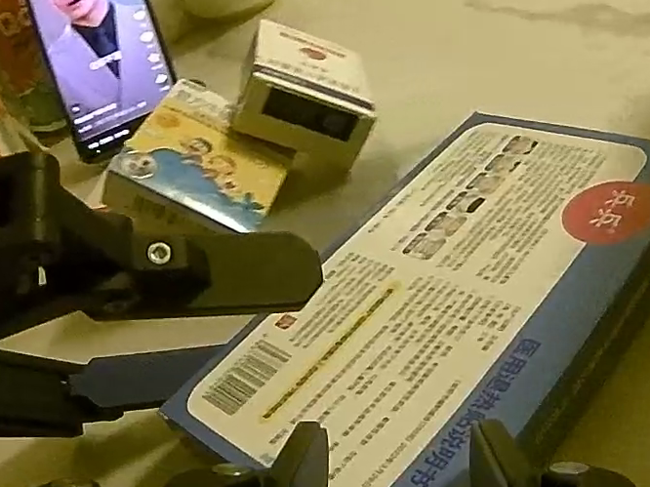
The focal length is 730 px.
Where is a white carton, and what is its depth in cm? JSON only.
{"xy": [307, 91], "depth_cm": 31.2}
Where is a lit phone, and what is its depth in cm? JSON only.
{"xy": [93, 22], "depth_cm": 40.0}
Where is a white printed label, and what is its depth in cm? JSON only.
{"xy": [468, 315], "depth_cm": 21.0}
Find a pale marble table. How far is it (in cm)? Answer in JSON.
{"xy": [586, 13], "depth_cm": 40.5}
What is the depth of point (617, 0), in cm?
40.9
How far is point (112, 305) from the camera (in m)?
0.15
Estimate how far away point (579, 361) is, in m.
0.19
